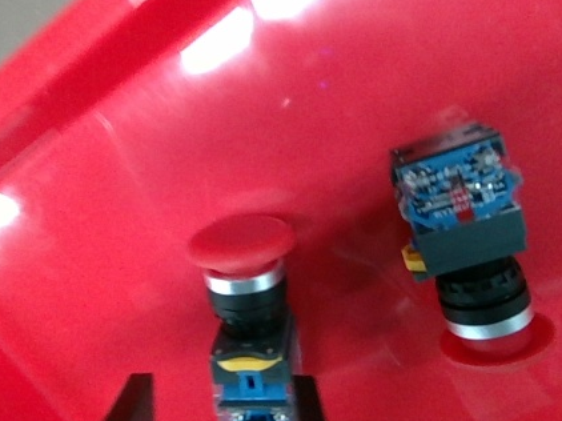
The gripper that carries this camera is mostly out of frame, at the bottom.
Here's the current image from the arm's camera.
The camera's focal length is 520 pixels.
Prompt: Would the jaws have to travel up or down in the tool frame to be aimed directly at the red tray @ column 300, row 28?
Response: Up.

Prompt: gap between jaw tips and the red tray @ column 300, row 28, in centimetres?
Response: 12.5 centimetres.

